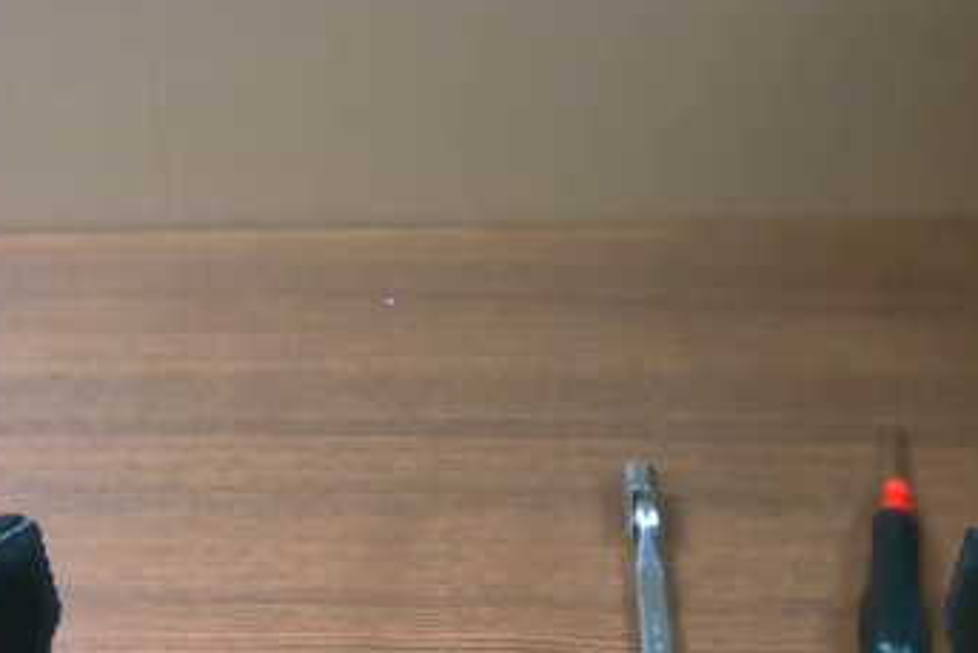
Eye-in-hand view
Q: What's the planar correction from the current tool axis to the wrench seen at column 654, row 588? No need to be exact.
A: 0.05 m to the right, 0.18 m down.
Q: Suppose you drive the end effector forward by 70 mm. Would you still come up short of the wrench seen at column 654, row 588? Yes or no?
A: Yes.
